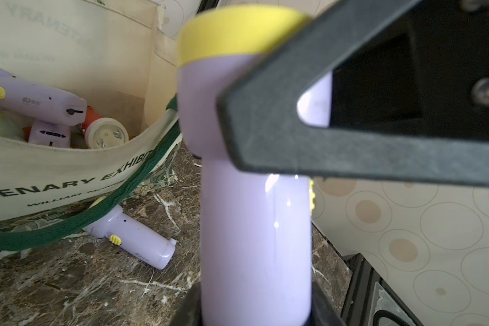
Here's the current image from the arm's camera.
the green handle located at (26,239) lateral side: left
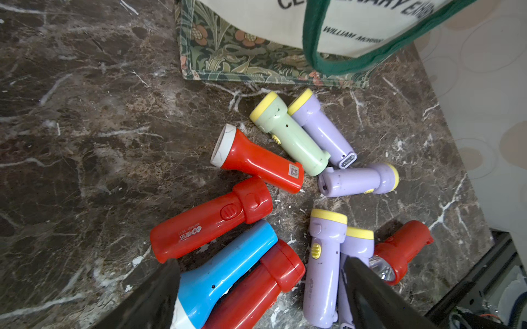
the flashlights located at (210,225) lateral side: left
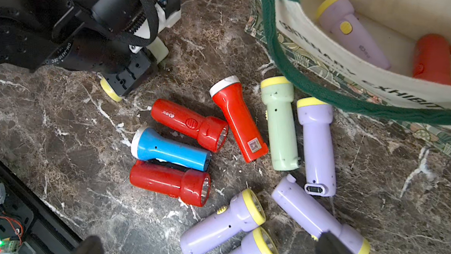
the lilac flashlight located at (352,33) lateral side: right
